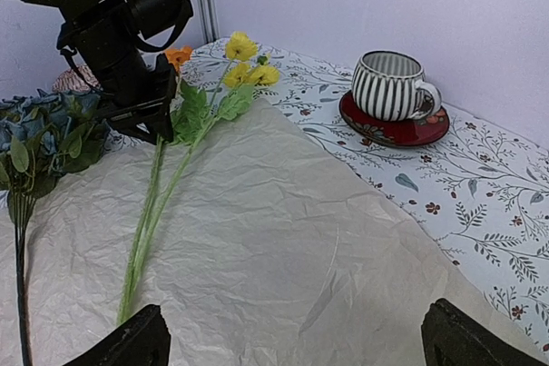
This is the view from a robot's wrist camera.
### In this image, which way should the gripper move vertically to get farther from the cream mug at column 390, row 89? Answer up or down.
Down

### After the gripper moves 7 inches in its pointing direction, are the fingertips short of the point level with the cream mug at column 390, row 89? (yes/no)
Yes

### Keeping the gripper still, would the red saucer at column 406, row 133 need to go left to be in line with it? (yes/no)
Yes

### Which horizontal side of the robot's hand does the cream mug at column 390, row 89 occupy in the photo?
Right

